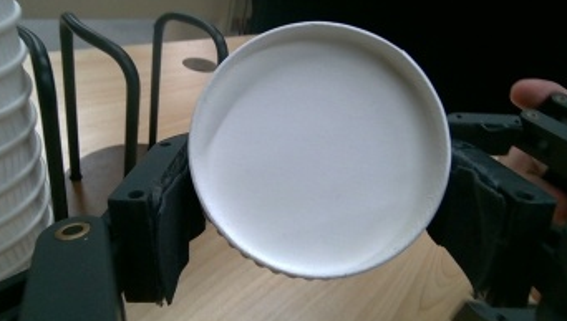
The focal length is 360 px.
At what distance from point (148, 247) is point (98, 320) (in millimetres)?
23

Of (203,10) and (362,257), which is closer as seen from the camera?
(362,257)

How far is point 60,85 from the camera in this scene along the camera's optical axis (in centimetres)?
36.9

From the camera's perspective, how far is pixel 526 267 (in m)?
0.072

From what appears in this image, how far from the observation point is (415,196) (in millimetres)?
82

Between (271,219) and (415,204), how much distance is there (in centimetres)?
3.3

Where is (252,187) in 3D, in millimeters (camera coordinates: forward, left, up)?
(86, 7, -6)

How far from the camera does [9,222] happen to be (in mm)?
158

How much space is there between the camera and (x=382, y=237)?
0.268 feet

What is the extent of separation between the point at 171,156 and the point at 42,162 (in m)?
0.128

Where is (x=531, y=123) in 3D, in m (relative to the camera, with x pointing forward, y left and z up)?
(0.175, -0.119, 0.018)

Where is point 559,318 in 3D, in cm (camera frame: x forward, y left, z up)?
(6.6, -5.0, -2.8)

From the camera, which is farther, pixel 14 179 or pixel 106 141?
pixel 106 141

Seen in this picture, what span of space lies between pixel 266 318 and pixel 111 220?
169 mm

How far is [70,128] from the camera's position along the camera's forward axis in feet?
0.747

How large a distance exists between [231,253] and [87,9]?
5.056ft

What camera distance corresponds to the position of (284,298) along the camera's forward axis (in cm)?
23.1

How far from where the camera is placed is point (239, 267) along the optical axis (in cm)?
24.2

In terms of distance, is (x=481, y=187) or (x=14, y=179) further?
(x=14, y=179)

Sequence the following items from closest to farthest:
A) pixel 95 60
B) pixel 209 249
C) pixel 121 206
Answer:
pixel 121 206 < pixel 209 249 < pixel 95 60

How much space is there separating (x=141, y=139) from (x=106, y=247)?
0.284m

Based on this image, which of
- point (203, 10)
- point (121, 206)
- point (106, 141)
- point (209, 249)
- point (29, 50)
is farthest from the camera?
point (203, 10)

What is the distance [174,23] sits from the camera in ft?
7.341
